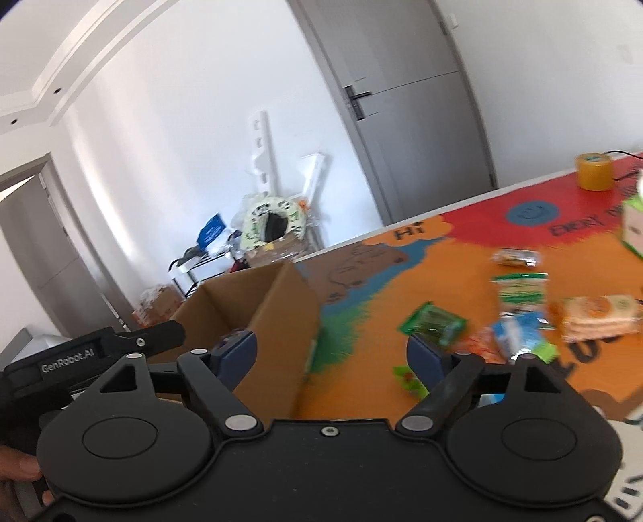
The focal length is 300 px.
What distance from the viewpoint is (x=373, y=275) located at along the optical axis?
433 mm

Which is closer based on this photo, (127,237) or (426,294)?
(426,294)

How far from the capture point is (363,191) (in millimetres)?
1887

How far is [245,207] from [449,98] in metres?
1.418

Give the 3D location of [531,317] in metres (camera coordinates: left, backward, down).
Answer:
(-0.168, -0.210, 0.044)

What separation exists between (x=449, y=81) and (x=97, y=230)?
2968 millimetres

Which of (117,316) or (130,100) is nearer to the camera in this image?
(130,100)

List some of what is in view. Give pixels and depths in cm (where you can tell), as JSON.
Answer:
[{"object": "green packet", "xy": [434, 323], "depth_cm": 26.0}, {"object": "wafer pack", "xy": [599, 315]}, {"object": "green-white packet", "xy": [521, 291], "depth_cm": 25.1}]

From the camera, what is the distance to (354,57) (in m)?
1.485

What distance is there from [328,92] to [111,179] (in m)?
1.852

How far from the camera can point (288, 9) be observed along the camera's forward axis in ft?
4.369

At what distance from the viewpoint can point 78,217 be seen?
6.236 feet

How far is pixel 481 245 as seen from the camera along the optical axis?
382 millimetres

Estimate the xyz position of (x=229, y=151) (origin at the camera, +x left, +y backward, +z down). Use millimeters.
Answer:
(672, -1804, -744)

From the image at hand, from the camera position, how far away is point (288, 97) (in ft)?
5.337

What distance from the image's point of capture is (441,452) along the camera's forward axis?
1.84 inches

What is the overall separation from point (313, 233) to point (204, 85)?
125.2 cm

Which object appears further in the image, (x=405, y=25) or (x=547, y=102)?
(x=405, y=25)
